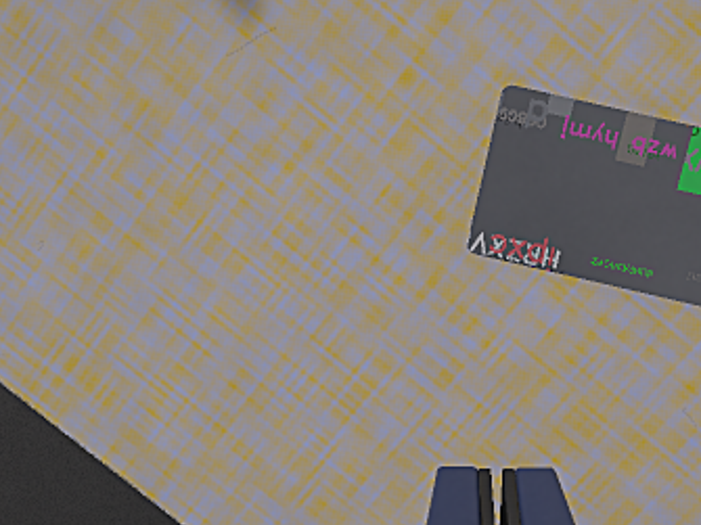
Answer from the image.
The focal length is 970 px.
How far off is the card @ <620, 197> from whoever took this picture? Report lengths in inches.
11.7 in
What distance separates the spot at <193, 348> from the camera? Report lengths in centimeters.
33.1 cm
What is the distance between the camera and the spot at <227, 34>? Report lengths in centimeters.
31.1 cm
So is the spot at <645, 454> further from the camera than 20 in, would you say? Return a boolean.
False
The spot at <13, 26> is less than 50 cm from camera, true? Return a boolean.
True
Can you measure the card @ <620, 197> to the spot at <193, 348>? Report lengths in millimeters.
149 mm
